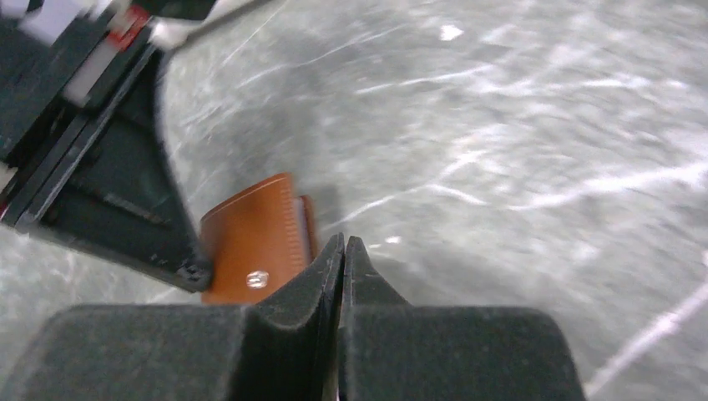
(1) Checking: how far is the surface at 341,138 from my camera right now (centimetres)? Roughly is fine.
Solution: about 23 cm
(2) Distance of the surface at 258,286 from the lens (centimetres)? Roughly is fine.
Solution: about 17 cm
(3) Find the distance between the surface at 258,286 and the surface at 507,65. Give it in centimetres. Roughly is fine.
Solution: about 18 cm
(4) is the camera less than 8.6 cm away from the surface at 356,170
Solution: no
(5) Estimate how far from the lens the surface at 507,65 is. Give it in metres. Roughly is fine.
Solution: about 0.20 m
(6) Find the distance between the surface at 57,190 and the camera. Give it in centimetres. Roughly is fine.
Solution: about 14 cm
